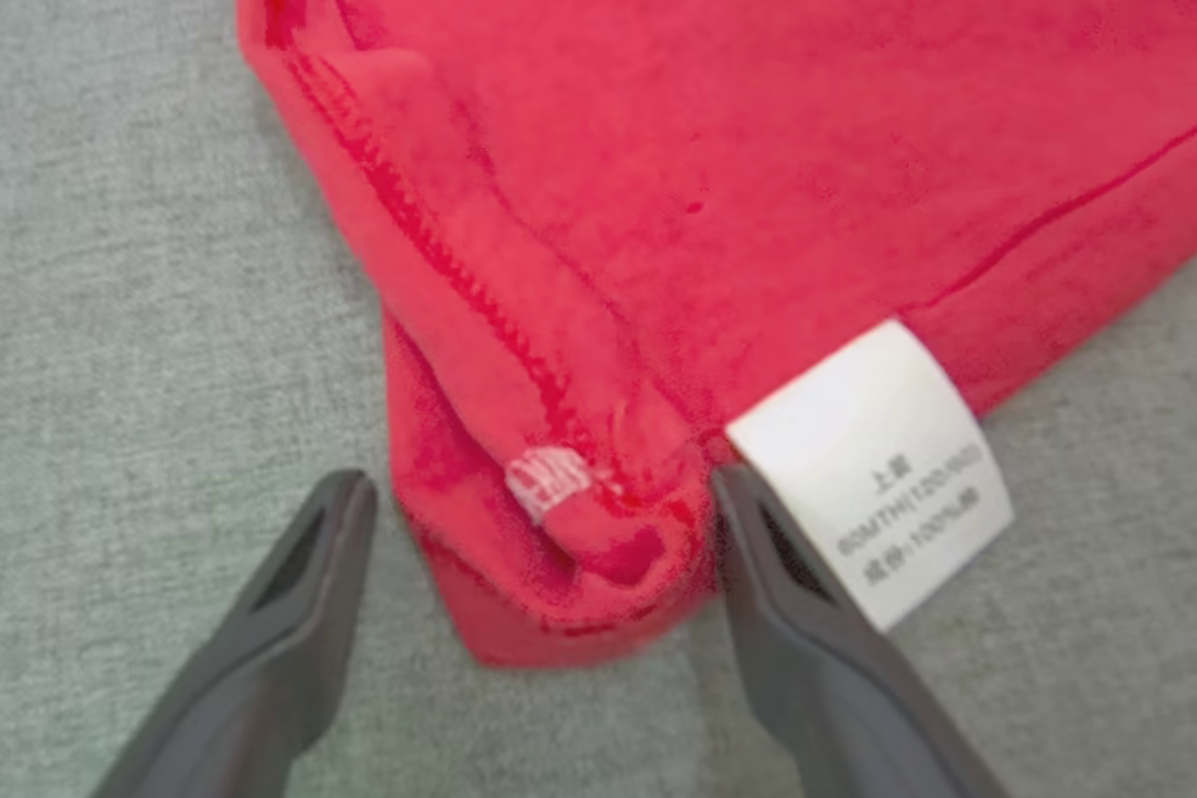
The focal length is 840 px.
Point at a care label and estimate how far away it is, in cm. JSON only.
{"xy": [878, 467], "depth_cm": 9.6}
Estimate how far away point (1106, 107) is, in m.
0.118
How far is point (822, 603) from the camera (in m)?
0.078
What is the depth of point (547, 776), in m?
0.090
